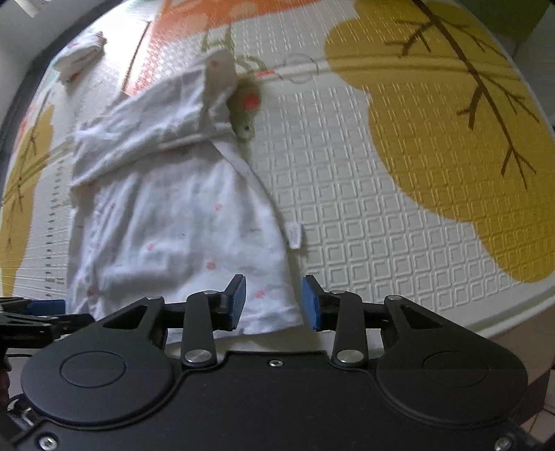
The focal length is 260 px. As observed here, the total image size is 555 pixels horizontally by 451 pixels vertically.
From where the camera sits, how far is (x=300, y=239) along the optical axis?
0.677 ft

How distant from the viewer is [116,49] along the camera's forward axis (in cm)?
35.6

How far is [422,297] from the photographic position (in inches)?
6.91

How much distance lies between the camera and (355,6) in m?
0.267

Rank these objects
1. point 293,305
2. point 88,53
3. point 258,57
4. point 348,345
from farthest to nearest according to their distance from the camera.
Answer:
point 88,53 > point 258,57 > point 293,305 > point 348,345

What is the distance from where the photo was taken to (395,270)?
0.609 feet

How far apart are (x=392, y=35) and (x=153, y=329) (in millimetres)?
370

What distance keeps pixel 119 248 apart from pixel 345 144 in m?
0.240

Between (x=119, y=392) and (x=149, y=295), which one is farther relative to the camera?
(x=149, y=295)

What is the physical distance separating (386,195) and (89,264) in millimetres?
300

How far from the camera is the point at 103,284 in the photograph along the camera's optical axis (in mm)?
219

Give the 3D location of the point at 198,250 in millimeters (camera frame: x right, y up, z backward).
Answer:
(-66, -27, -215)

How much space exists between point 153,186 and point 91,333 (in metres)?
0.207

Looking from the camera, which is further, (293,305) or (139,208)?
(139,208)

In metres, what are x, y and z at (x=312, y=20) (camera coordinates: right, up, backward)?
(0.049, 0.269, -0.270)

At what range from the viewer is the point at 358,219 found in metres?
0.201

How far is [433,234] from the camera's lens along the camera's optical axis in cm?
18.5

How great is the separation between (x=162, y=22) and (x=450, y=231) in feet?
1.800

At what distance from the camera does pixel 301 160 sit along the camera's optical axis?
222 millimetres

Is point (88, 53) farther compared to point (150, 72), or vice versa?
point (88, 53)

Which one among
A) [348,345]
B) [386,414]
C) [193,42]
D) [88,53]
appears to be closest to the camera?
[386,414]

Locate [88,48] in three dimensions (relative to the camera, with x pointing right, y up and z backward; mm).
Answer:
(-399, 365, -348)

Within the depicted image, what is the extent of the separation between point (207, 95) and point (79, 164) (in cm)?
19.3
